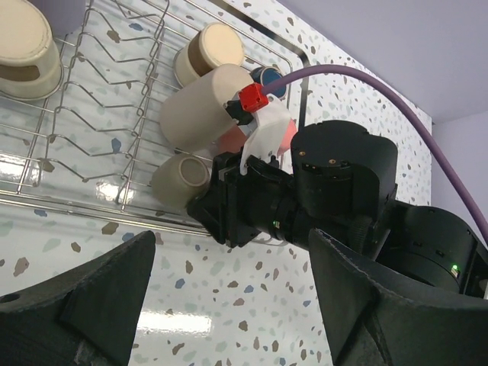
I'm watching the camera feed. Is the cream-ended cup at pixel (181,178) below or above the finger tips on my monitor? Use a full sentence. In the picture, the cream-ended cup at pixel (181,178) is above the finger tips.
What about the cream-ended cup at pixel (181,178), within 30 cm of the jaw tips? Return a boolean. true
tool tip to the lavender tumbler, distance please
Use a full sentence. Right now, the lavender tumbler is 33.3 cm from the gripper tips.
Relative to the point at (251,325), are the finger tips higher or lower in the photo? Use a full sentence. In the photo, the finger tips appear higher than the point at (251,325).
